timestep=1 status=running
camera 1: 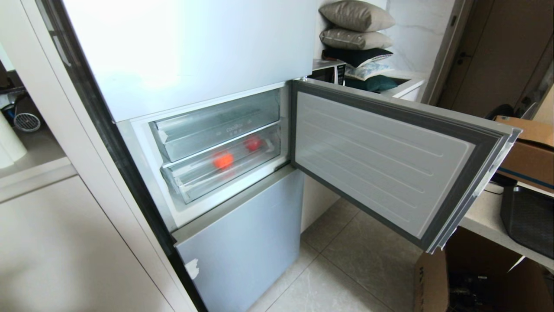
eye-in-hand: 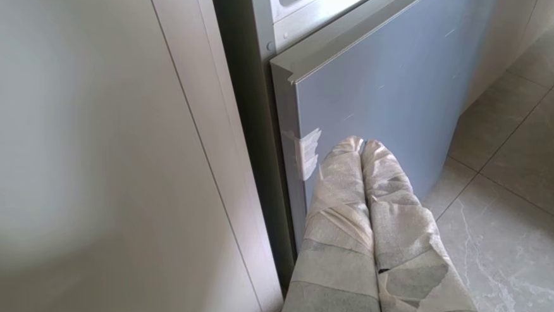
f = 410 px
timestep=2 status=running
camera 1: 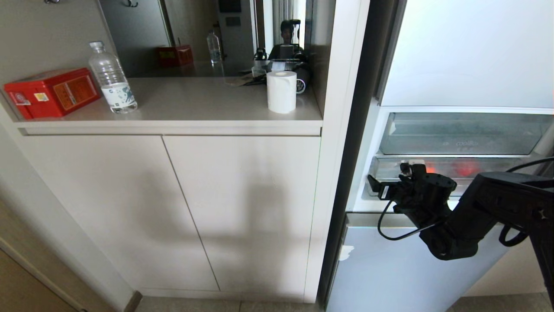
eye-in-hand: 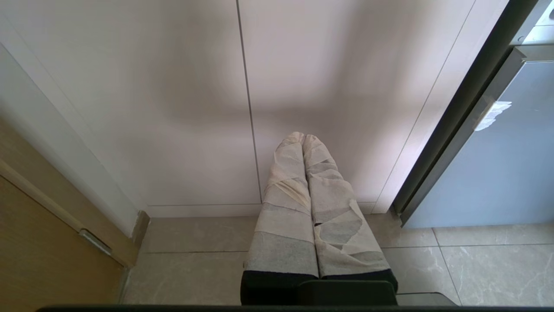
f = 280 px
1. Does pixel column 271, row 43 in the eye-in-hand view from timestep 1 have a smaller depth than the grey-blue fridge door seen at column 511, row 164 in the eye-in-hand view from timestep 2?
Yes
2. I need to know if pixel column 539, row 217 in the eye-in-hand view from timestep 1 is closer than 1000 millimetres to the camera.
No
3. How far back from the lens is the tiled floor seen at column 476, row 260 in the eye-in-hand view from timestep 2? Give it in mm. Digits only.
1134
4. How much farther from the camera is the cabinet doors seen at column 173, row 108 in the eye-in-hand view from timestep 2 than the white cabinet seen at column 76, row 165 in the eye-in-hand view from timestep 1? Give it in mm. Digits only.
280
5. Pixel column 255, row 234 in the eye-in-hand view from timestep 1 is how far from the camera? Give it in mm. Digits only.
826
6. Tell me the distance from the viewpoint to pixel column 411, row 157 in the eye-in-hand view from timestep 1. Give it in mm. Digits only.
999
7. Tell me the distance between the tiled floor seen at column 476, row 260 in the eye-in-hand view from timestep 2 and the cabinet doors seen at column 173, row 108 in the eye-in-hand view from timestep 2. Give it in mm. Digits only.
1270
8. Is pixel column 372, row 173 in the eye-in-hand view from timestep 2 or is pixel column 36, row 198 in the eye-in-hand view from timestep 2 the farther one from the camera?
pixel column 372, row 173 in the eye-in-hand view from timestep 2
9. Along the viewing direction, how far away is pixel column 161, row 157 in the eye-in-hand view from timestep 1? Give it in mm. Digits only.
547
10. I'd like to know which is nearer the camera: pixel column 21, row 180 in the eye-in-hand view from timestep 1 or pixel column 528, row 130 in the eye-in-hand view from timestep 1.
pixel column 21, row 180 in the eye-in-hand view from timestep 1
